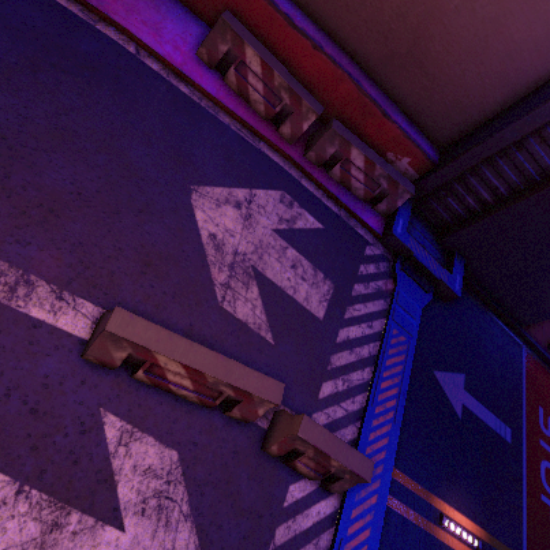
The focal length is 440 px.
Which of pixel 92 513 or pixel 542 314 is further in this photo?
pixel 542 314

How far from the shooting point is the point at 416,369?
358 inches

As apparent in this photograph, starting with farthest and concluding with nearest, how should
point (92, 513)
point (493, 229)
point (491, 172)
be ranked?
point (493, 229) > point (491, 172) > point (92, 513)

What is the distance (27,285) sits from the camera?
5408 mm

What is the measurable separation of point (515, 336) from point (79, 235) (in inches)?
453

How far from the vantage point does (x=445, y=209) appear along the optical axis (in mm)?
10649

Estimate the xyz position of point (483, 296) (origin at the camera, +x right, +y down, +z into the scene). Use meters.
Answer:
(5.68, 0.60, 11.62)

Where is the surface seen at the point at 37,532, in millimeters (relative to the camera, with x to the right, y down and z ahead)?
(-2456, 2684, 4599)

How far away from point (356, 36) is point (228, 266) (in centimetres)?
559

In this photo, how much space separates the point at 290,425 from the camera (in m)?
6.15

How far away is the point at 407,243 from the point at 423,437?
4131 mm

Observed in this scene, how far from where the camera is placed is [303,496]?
6507 mm

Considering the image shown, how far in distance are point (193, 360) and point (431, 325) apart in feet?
21.5

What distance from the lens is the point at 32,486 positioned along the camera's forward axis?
15.5 feet

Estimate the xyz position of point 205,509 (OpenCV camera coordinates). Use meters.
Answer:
(-0.89, 3.03, 5.63)

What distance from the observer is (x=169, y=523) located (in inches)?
210

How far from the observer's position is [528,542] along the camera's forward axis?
30.2 ft

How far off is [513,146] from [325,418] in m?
6.78

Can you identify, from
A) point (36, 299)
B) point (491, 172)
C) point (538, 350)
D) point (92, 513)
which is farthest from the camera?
point (538, 350)

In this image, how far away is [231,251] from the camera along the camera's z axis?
24.2ft

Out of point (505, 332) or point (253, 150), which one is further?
point (505, 332)

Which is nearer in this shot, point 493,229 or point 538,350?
point 493,229

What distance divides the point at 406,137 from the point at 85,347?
7.77 m
